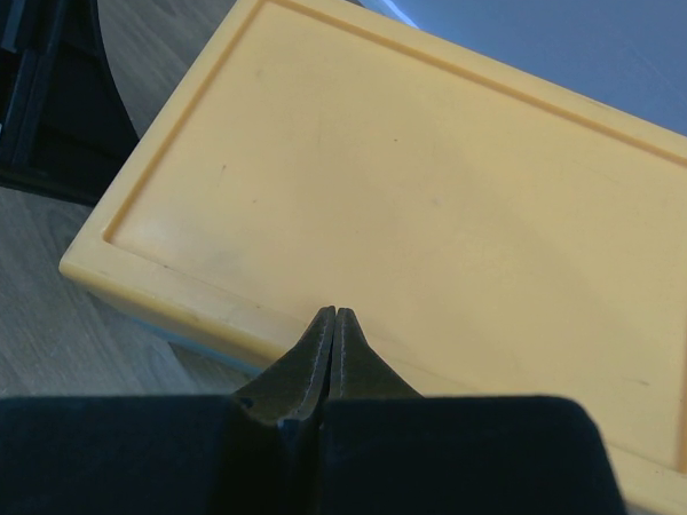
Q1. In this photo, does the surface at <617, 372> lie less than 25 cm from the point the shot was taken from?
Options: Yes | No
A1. Yes

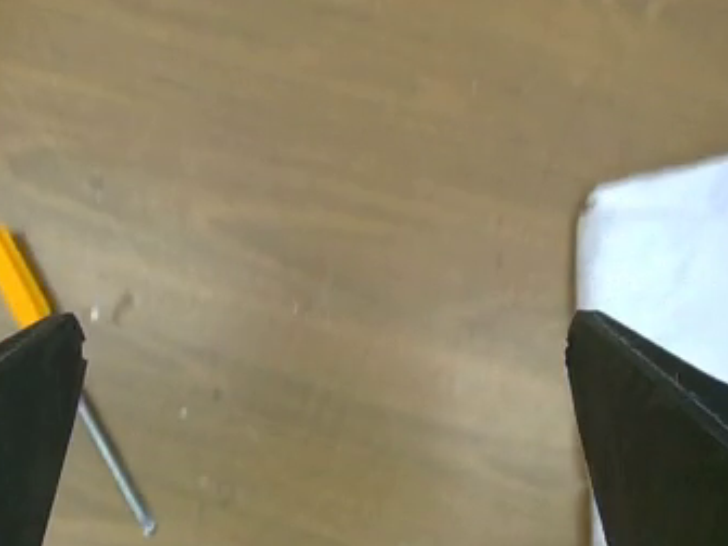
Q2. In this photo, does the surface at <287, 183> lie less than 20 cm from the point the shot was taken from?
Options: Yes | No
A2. No

